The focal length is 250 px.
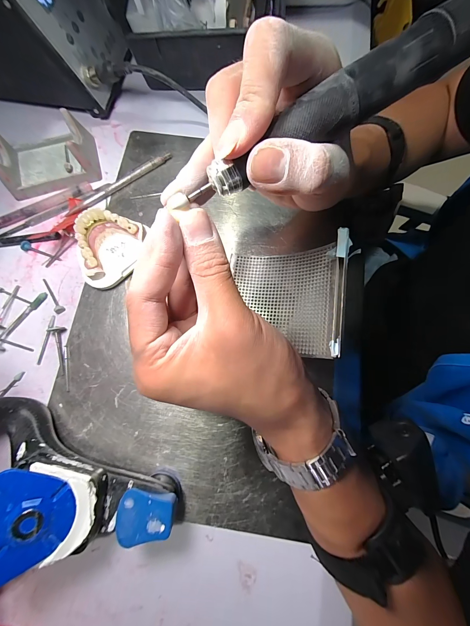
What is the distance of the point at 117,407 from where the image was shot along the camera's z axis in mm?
239

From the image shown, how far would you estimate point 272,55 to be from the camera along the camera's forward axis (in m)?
0.093

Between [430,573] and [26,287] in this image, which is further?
[26,287]

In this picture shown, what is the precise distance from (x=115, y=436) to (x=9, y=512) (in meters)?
0.078

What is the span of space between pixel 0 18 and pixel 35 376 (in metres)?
0.331

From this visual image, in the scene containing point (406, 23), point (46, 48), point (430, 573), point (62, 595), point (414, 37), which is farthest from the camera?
point (406, 23)

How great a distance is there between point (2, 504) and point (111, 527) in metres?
0.077

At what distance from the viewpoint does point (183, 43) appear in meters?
0.259

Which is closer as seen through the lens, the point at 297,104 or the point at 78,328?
the point at 297,104

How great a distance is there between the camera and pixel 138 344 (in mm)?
120

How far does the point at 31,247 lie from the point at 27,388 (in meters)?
0.148

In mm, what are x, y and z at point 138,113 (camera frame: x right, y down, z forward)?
(-123, -256, 309)

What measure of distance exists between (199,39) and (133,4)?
0.070 metres

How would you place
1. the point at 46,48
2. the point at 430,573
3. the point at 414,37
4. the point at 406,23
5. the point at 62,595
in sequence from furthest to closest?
the point at 406,23, the point at 46,48, the point at 62,595, the point at 430,573, the point at 414,37

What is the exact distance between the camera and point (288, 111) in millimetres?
110

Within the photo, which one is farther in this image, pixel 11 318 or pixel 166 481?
pixel 11 318

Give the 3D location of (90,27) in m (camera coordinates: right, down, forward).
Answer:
(-0.160, -0.317, 0.264)

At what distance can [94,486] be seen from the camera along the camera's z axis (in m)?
0.191

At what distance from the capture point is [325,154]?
0.106 m

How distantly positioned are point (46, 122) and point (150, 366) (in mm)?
379

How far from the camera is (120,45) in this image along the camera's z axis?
0.300 meters

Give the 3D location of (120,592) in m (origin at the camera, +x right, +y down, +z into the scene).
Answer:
(-0.093, 0.226, 0.211)

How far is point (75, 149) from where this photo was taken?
0.255 m
